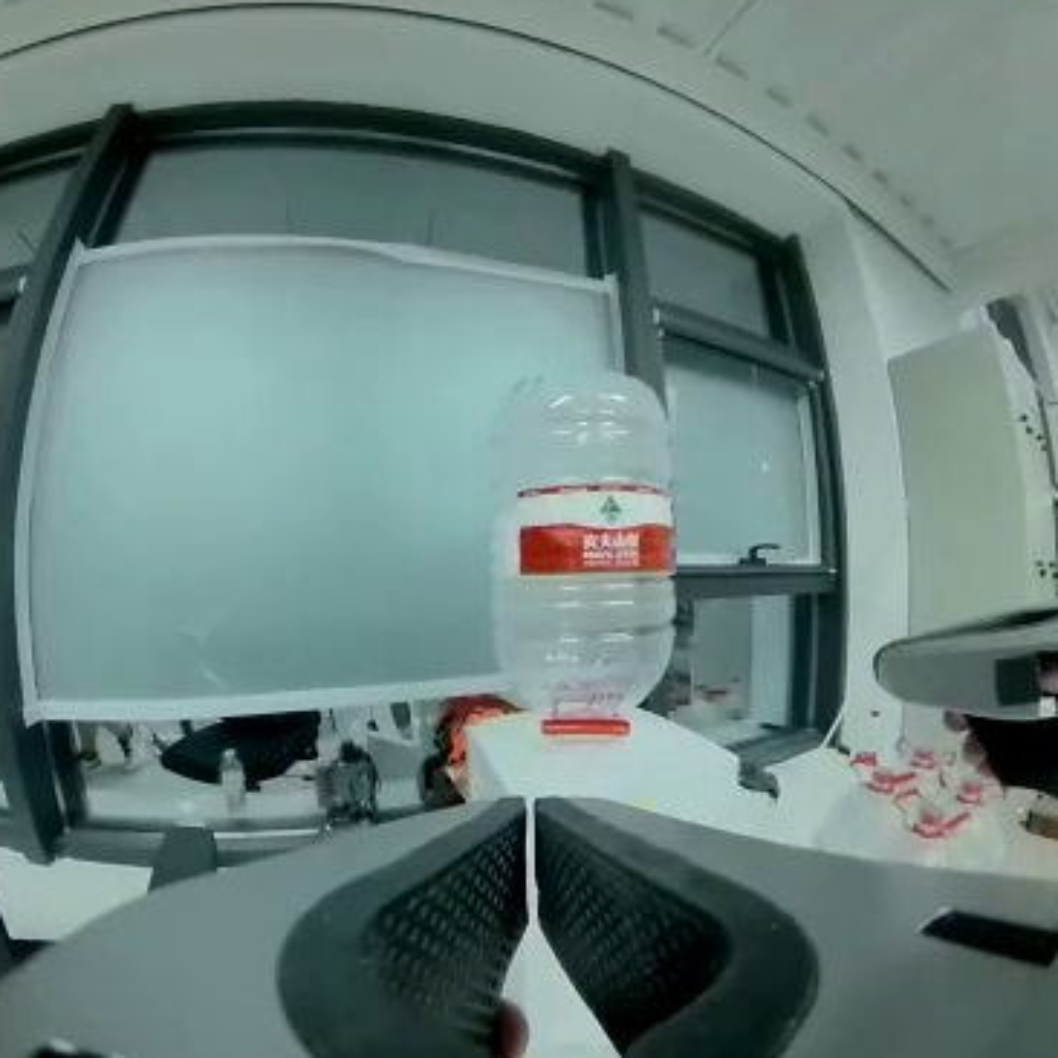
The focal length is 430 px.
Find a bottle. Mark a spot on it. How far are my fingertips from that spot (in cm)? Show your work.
Where the fingertips would meet: at (546, 786), depth ≈ 11.0 cm
Bottle: at (585, 602), depth ≈ 47.1 cm
Forward = object depth - fingertip depth = 47.1 - 11.0 = 36.1 cm
Right of the fingertips ≈ 6.7 cm
Down from the fingertips ≈ -3.6 cm
Total distance = √(forward² + right² + down²) = √(36.1² + 6.7² + (-3.6)²) = 36.9 cm
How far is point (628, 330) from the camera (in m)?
1.132
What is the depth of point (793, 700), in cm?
159.1
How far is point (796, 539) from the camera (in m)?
1.450
